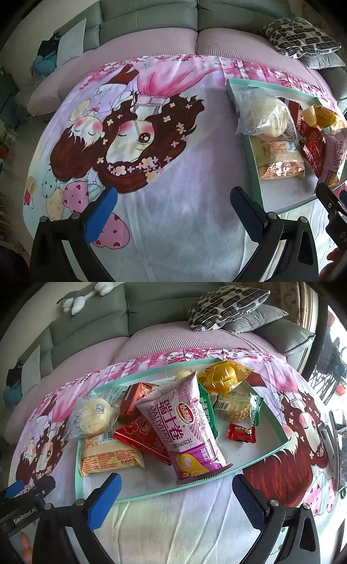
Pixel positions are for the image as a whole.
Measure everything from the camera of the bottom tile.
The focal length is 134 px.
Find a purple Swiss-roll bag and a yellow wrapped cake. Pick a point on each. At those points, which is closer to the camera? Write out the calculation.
Purple Swiss-roll bag: at (182, 430), depth ≈ 10.7 cm
Yellow wrapped cake: at (223, 375), depth ≈ 15.9 cm
Depths: 10.7 < 15.9
Answer: purple Swiss-roll bag
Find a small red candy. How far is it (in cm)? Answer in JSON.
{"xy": [240, 432], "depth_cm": 16.3}
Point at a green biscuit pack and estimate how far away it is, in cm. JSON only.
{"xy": [238, 407], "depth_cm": 16.7}
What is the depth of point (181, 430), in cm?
10.7
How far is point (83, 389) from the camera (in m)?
0.30
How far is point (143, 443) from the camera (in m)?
0.14
